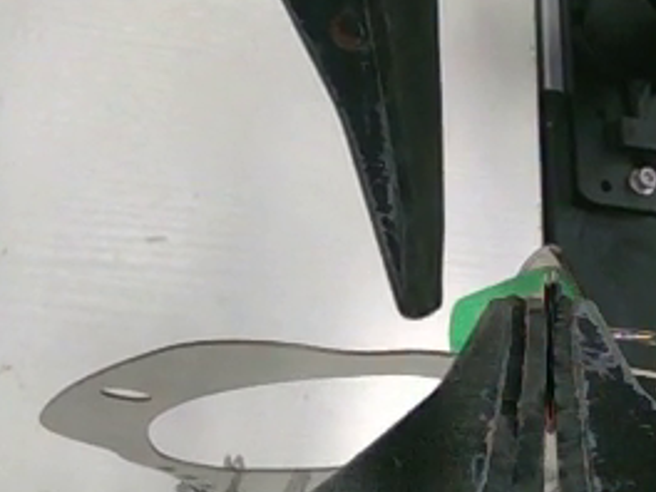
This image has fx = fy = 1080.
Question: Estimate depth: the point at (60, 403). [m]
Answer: Roughly 0.424 m from the viewpoint.

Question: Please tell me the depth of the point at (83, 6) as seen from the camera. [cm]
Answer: Estimated at 48.4 cm.

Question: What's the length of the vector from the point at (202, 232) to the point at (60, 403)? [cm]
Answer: It's about 8.5 cm.

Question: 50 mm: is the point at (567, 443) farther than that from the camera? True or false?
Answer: True.

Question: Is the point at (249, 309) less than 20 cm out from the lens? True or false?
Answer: False.

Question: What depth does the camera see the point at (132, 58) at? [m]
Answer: That's 0.481 m.

